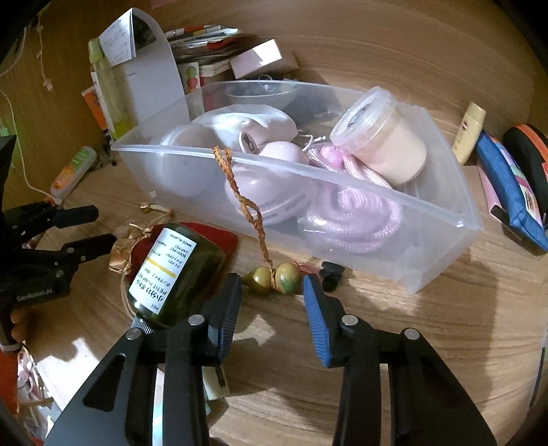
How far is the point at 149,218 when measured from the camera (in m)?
0.179

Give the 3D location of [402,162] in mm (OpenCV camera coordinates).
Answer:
(102, -51, 135)

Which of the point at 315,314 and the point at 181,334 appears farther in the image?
the point at 315,314

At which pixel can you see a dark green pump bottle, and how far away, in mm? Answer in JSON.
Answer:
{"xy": [178, 270], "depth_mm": 95}

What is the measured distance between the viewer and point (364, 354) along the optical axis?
56mm

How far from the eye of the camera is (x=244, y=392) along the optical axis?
9.3cm

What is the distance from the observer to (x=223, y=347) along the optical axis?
6.6 cm

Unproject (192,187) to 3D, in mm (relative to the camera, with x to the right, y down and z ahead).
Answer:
(-54, -28, 137)

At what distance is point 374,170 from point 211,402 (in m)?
0.201

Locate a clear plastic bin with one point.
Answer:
(427, 236)

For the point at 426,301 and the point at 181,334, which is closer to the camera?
the point at 181,334

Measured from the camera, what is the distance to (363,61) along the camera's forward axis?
21.2cm

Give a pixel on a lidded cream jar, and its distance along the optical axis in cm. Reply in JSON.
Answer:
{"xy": [383, 144], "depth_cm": 13.0}

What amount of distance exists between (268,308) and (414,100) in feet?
1.116

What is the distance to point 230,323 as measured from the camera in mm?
81

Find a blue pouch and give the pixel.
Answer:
(510, 191)

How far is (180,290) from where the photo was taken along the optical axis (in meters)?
0.095

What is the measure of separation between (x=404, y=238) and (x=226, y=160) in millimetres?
96

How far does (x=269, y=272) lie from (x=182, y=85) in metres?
0.270

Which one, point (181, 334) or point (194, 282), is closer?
point (181, 334)

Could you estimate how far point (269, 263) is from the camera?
0.467 feet

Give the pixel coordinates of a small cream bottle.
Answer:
(469,134)
